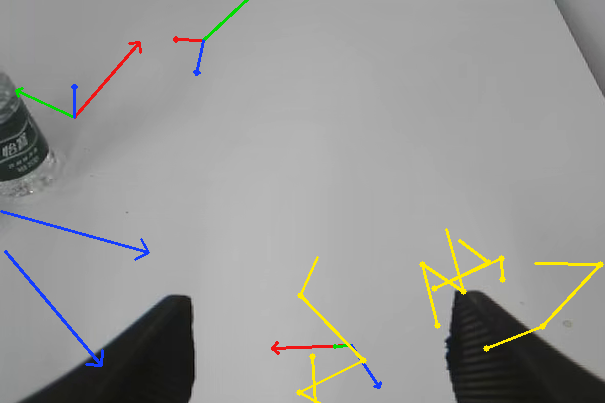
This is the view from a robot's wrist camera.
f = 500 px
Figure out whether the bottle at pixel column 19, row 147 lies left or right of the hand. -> Left.
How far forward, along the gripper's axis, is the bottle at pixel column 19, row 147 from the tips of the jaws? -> 30.3 cm.
